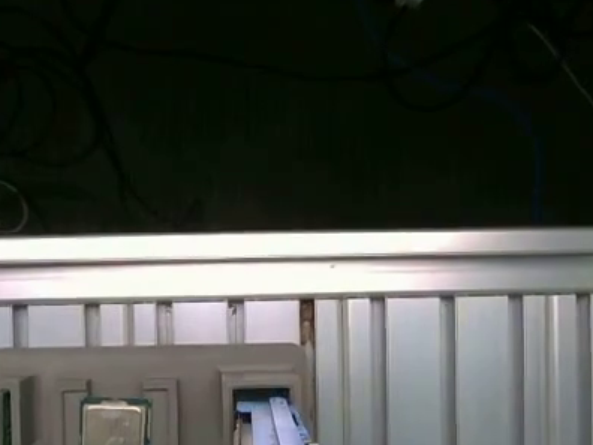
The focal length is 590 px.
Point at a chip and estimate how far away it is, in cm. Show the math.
Position in the image: (114, 436)
Endpoints: (80, 433), (148, 433)
Span in the image = 148 - 80 = 68 px
Real span ~ 3.6 cm
Depth = focal length * real span / span in the image = 590 * 3.6 / 68 = 31.2 cm
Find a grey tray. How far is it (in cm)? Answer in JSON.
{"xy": [183, 373], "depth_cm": 32.1}
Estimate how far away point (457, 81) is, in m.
1.177
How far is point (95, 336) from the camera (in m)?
0.329
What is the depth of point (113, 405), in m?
0.309
